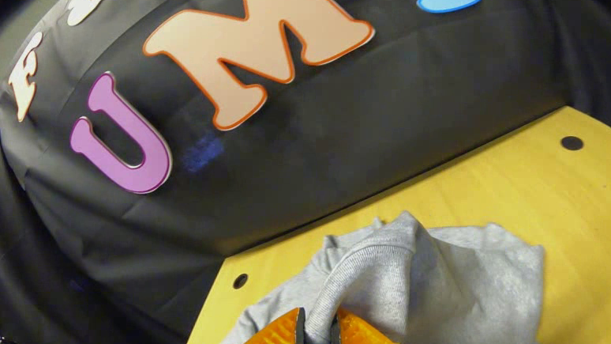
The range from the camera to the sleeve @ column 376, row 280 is 5.1 inches.
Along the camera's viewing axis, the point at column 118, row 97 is 16.1 inches out.
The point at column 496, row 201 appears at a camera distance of 12.9 inches.
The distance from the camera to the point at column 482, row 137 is 17.7 inches.
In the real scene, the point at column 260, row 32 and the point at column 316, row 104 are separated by 7.8 inches, point to point.
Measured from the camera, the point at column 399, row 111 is 18.0 inches away.
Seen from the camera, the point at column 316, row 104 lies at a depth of 18.5 inches.
